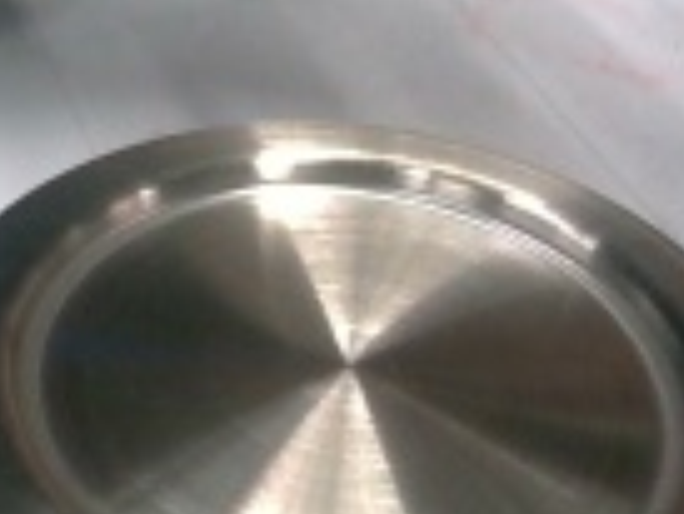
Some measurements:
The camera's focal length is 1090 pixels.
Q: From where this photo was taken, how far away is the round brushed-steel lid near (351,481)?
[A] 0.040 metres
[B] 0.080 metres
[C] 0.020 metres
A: [B] 0.080 metres
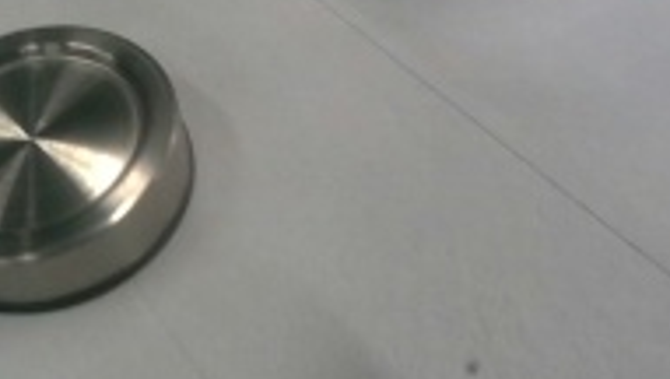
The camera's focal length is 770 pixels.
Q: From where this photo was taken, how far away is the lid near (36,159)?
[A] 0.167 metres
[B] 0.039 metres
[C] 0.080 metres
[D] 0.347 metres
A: [A] 0.167 metres
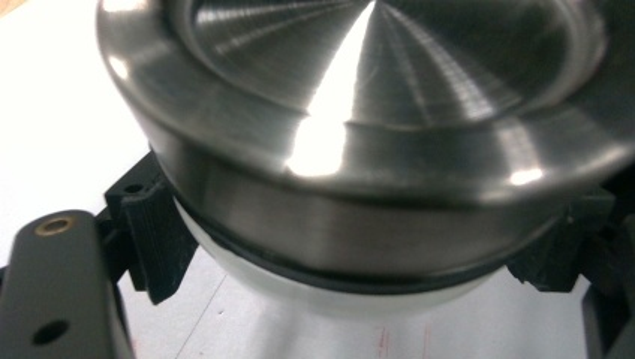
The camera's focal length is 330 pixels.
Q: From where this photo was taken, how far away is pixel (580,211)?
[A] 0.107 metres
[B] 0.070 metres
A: [B] 0.070 metres
